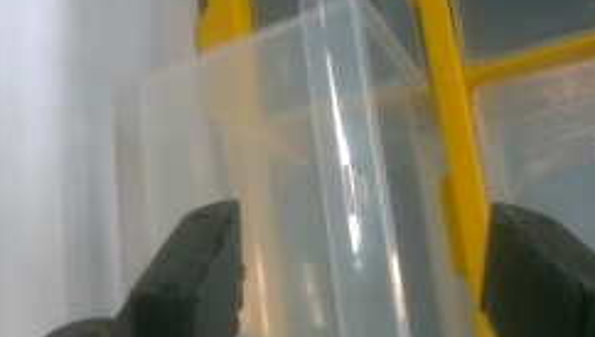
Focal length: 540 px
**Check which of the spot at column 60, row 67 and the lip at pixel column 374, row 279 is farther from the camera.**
The spot at column 60, row 67.

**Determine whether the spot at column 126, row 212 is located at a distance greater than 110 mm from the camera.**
Yes.

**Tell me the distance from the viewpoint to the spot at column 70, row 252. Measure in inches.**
Approx. 6.8 in.

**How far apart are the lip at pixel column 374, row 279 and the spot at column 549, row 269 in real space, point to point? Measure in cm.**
Approx. 5.3 cm.

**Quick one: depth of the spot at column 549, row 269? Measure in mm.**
Approx. 75 mm.

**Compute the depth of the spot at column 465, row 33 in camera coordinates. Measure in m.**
Approx. 0.231 m.

